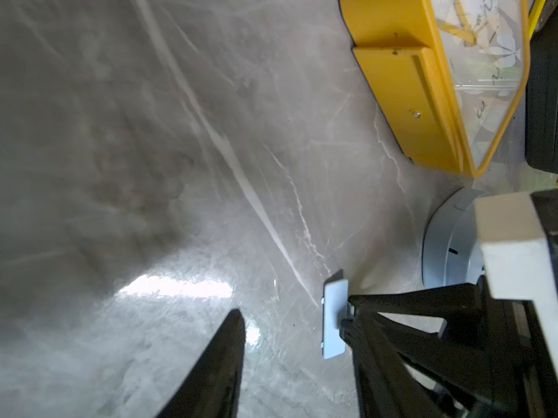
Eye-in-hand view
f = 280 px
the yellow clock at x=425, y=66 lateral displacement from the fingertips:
5.5 cm to the right
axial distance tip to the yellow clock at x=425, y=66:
6.1 cm
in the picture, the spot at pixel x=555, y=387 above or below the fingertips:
Below
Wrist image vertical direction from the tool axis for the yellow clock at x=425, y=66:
Up
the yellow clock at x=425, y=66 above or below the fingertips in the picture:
Above
